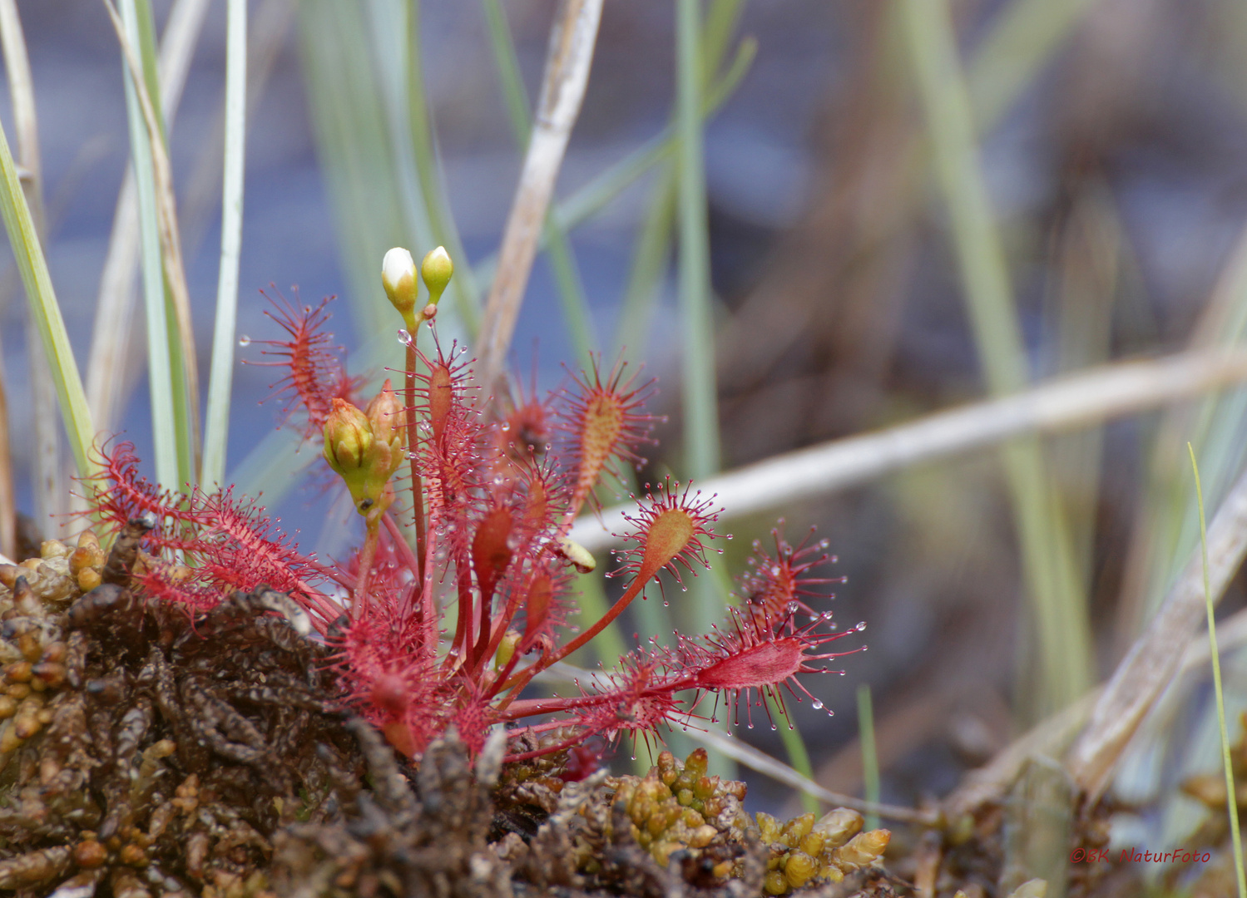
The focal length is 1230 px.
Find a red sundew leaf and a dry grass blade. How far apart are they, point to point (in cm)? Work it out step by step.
Red sundew leaf: at (210, 540), depth ≈ 7.1 cm
Dry grass blade: at (804, 781), depth ≈ 8.6 cm
Offset in the image plane ≈ 4.1 cm
Depth offset = 8.6 − 7.1 = 1.5 cm
Straight-line distance = √(offset in the image plane² + depth offset²) = √(4.1² + 1.5²) = 4.4 cm
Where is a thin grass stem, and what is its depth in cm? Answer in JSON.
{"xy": [868, 752], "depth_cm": 8.9}
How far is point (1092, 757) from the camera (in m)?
0.09
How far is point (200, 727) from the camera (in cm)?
6.6
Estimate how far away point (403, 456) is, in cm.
6.9
